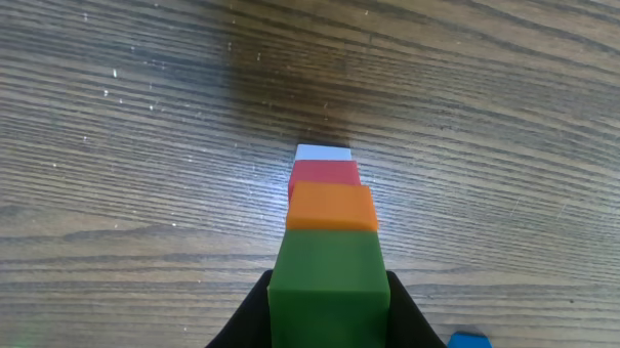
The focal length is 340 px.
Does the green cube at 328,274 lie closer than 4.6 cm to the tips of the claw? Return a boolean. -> true
